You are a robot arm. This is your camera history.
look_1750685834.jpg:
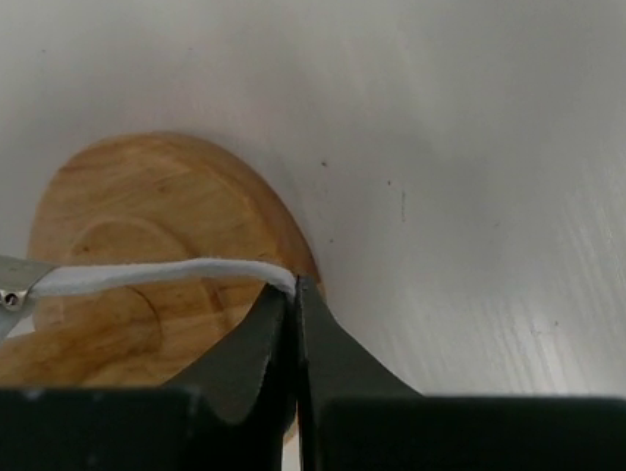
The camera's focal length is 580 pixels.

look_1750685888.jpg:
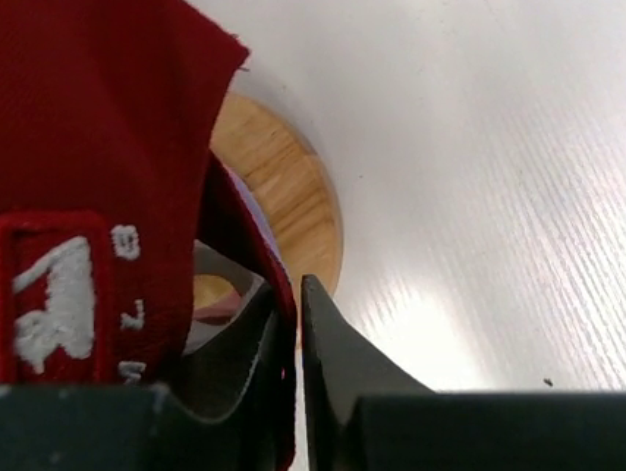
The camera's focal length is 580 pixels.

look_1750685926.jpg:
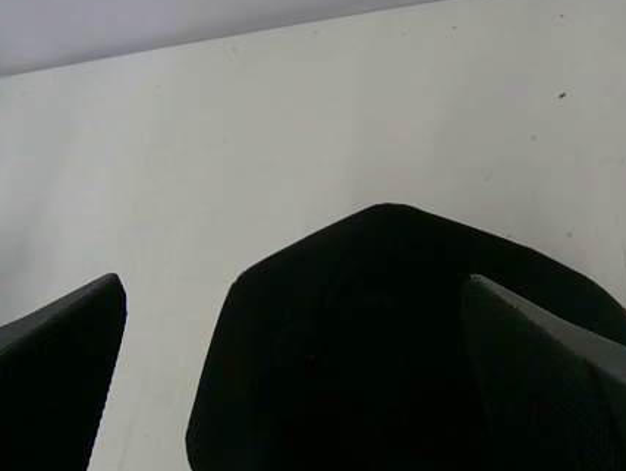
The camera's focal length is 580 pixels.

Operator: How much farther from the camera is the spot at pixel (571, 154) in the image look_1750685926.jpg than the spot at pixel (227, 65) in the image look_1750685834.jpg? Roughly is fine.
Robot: 238 millimetres
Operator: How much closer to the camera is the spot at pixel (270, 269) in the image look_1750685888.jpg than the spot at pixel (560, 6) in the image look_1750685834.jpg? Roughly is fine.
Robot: 31 millimetres
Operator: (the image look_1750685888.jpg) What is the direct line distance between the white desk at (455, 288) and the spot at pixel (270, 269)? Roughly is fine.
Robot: 160 millimetres
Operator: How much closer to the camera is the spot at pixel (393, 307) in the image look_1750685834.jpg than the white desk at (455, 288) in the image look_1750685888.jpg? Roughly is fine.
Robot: 64 millimetres
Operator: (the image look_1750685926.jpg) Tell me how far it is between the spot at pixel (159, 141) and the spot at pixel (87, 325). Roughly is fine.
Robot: 578 millimetres
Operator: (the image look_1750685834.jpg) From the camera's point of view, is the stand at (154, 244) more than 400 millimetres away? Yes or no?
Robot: no
